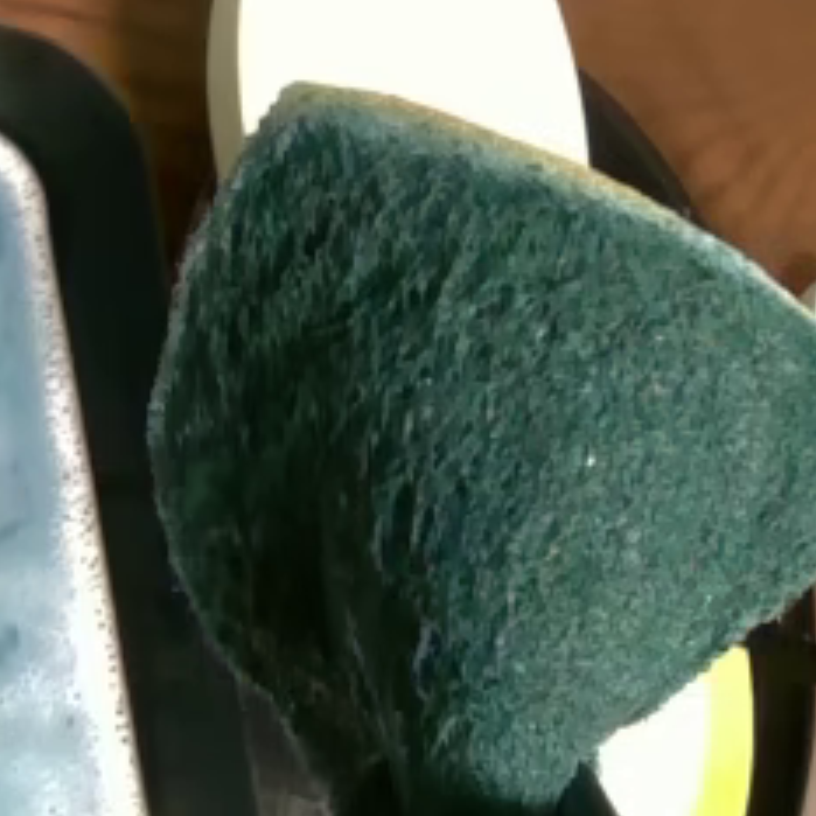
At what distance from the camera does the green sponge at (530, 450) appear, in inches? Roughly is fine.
3 inches
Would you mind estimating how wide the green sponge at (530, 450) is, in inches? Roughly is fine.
2 inches
